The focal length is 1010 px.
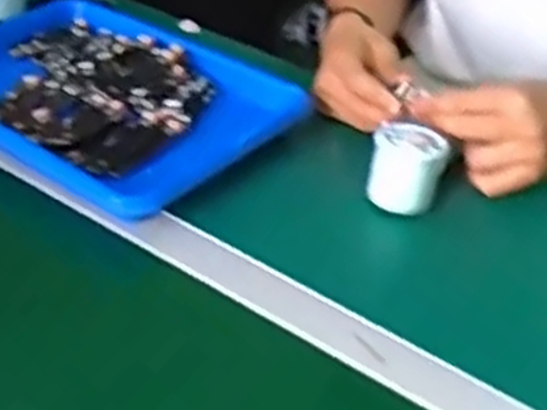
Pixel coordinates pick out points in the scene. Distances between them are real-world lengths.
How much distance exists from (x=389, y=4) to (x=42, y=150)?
532 mm

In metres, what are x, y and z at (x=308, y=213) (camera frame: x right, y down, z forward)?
(0.029, 0.007, 0.857)

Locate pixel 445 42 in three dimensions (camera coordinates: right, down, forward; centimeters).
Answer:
(19.6, -18.7, 118.2)

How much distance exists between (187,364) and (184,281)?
139mm

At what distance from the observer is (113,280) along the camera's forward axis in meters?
1.36

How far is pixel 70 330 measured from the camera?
4.610 ft

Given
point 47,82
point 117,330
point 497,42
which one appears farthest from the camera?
point 117,330

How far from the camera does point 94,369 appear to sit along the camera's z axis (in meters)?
1.44

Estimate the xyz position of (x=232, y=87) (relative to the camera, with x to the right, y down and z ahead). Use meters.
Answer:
(-0.041, -0.116, 0.998)

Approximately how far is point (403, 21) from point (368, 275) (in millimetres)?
501

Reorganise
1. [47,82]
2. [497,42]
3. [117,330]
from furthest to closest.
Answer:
1. [117,330]
2. [497,42]
3. [47,82]

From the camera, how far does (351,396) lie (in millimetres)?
1548

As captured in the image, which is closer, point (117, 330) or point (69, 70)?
point (69, 70)

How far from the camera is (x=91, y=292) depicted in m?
1.36

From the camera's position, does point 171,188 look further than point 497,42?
No

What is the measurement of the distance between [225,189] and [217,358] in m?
0.66

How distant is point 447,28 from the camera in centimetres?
116.0

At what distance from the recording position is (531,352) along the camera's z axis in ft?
3.00

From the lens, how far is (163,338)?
4.713 feet

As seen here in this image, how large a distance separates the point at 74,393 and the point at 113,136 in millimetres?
695

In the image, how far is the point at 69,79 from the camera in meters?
0.97
